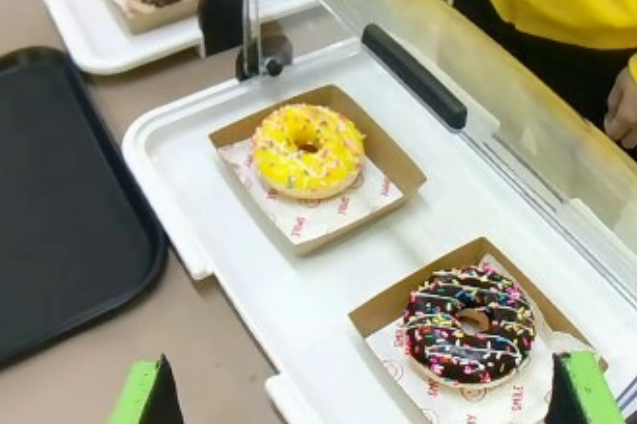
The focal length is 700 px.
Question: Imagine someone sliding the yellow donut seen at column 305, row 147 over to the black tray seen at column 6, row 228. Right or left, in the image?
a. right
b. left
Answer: b

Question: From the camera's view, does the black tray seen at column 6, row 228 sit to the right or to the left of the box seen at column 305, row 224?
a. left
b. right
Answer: a

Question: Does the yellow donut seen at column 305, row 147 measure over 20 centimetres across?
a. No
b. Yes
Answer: a

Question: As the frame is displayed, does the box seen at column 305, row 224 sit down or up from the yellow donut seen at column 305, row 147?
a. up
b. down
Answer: b

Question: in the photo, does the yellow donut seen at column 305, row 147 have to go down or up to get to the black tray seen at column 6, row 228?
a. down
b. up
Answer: a

